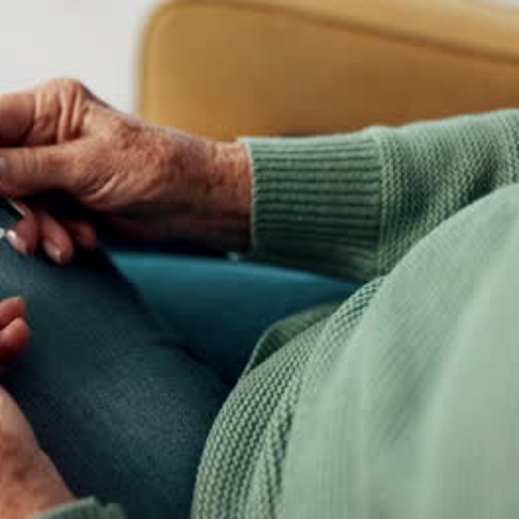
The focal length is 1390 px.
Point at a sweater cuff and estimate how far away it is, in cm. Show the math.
Location: (317, 203)
Endpoints: (291, 138), (346, 278)
Size in the image = sqrt((346 - 291)^2 + (278 - 138)^2) = 150 px
Real size: about 8.3 cm
Distance = focal length * real size / size in the image = 1390 * 8.3 / 150 = 76.9 cm
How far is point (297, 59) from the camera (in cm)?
95.6
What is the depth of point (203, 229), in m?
0.802
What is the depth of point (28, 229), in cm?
74.5
